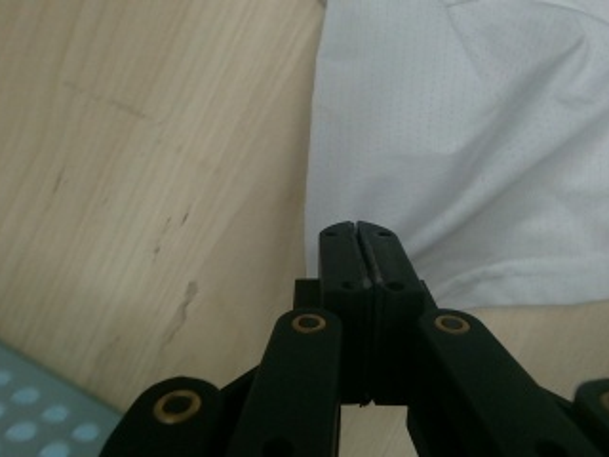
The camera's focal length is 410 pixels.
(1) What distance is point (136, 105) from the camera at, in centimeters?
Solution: 18.7
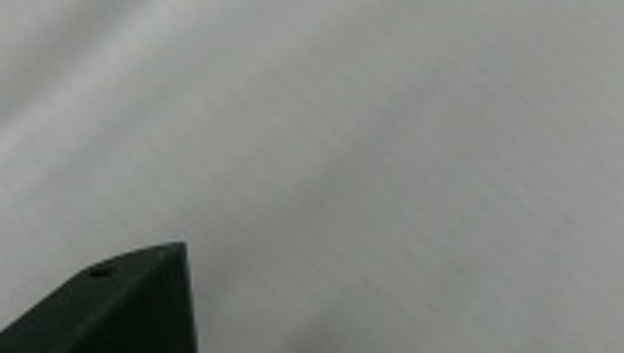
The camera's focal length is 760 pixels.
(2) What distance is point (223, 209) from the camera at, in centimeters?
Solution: 15.4
